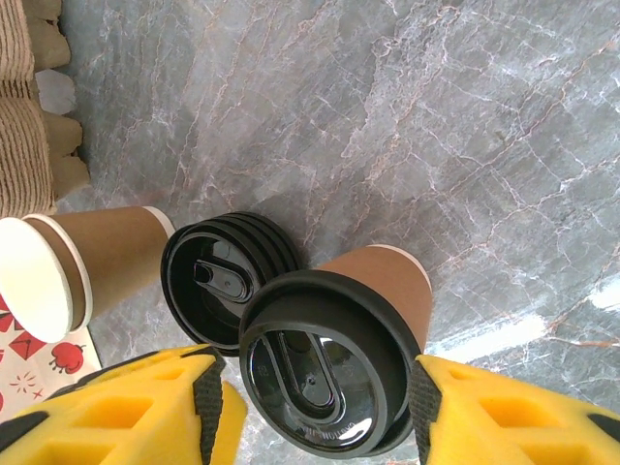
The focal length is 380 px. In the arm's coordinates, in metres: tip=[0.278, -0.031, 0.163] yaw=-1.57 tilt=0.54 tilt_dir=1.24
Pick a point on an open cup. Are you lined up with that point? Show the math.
Open cup: at (108, 254)
Spot straight below the gripper: (442, 227)
Error right in the image ~ -0.206 m
Error up in the image ~ -0.030 m
Image right, in the arm's axes = (cos(yaw), sin(yaw)) = (cos(-1.57), sin(-1.57)) = (0.001, -1.000)
Image up, in the arm's axes = (-sin(yaw), cos(yaw)) = (1.000, 0.001)
Move = error right * image right + error up * image up = -0.206 * (0.001, -1.000) + (-0.030) * (1.000, 0.001) = (-0.030, 0.206) m
New position = tip + move = (0.278, -0.031) + (-0.030, 0.206) = (0.248, 0.175) m
Length of the move = sqrt((-0.030)**2 + 0.206**2) = 0.208 m
Lined up (within 0.02 m)? 0.208 >= 0.02, so no
